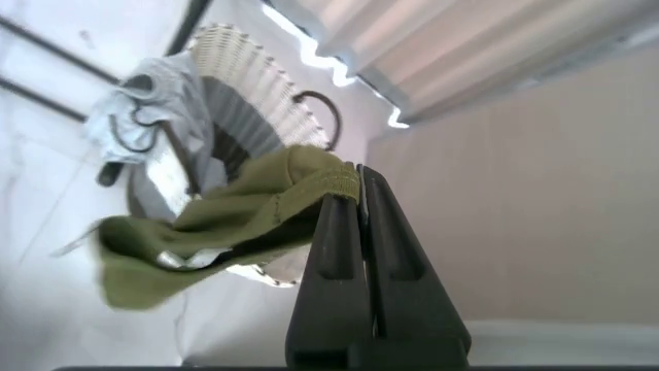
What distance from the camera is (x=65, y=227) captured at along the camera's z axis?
780 mm

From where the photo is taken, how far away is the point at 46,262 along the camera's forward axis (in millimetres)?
744

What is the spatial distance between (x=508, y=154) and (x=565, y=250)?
1.166 ft

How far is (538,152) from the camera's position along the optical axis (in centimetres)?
102.8

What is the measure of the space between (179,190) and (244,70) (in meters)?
0.34

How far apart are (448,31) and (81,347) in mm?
1548

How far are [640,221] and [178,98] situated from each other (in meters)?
1.04

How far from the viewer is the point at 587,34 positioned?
126.2cm

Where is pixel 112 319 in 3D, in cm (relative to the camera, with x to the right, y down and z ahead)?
(-51.8, 32.3, 79.5)

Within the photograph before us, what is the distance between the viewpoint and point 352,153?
4.940 feet

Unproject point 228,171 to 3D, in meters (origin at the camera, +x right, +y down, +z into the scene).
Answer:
(-0.306, -0.043, 1.024)

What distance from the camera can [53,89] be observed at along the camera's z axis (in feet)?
2.74

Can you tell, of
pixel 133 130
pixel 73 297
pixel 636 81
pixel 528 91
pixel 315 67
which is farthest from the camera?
pixel 315 67

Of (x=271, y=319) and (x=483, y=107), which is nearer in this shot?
(x=271, y=319)

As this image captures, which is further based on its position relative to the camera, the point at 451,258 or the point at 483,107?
the point at 483,107

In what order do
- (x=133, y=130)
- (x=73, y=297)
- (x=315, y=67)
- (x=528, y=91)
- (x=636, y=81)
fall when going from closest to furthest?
(x=133, y=130) < (x=73, y=297) < (x=636, y=81) < (x=528, y=91) < (x=315, y=67)

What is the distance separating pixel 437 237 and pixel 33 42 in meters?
1.28

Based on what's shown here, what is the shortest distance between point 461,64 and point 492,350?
3.730ft

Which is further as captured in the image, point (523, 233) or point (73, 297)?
point (523, 233)

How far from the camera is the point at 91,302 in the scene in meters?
0.78

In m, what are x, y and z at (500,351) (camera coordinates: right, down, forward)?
(0.494, 0.475, 0.945)

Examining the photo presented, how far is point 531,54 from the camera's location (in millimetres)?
1359

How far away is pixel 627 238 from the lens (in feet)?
2.61
